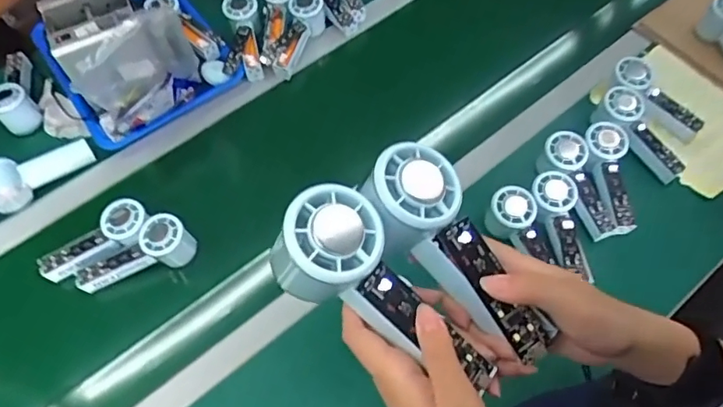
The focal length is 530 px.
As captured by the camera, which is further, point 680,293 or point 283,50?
point 283,50

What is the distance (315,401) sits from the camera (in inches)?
25.23

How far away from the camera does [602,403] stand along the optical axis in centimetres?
37.9

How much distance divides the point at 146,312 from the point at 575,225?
0.795 m

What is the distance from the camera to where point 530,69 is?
4.948ft

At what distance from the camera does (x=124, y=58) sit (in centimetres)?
74.2

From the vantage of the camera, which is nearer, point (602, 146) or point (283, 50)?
point (602, 146)

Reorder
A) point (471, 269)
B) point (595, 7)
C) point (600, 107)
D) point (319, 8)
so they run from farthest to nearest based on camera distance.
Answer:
1. point (595, 7)
2. point (319, 8)
3. point (600, 107)
4. point (471, 269)

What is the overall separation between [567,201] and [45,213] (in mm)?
723

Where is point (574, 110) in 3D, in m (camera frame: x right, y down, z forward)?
(0.339, -0.148, 0.841)

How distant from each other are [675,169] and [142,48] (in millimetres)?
769

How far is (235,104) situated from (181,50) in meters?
0.118

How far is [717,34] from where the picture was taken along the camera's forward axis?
88.4cm

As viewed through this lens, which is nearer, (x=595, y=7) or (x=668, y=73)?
(x=668, y=73)

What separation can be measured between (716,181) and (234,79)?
0.739 meters

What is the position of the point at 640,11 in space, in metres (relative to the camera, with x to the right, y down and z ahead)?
(1.205, -0.829, 2.285)

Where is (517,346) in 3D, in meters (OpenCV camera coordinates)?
(0.093, 0.085, 0.315)

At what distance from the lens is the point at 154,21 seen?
76.7 cm

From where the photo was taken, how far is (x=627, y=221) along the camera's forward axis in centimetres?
71.2

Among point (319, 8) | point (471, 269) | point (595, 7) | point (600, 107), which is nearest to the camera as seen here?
point (471, 269)

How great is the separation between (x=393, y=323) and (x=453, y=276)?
52mm

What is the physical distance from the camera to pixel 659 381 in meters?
0.358

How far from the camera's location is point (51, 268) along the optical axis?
689 millimetres
